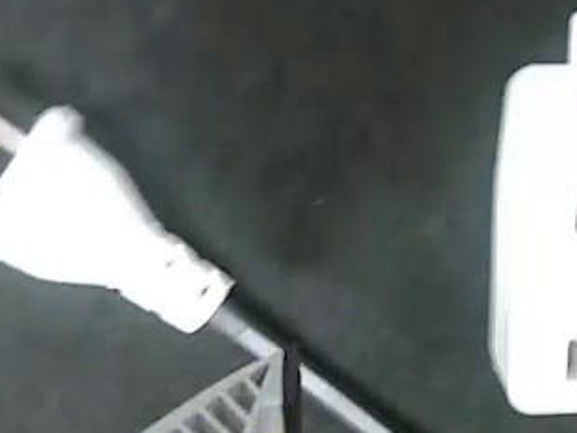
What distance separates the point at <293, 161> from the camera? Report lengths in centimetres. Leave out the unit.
13.1
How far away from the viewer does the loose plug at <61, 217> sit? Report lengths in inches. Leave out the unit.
5.1
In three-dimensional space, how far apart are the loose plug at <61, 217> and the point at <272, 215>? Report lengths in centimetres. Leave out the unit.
3.2
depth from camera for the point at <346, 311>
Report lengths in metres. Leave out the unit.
0.137
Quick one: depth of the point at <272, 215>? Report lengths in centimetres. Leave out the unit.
13.4
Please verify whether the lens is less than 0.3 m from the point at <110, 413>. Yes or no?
Yes
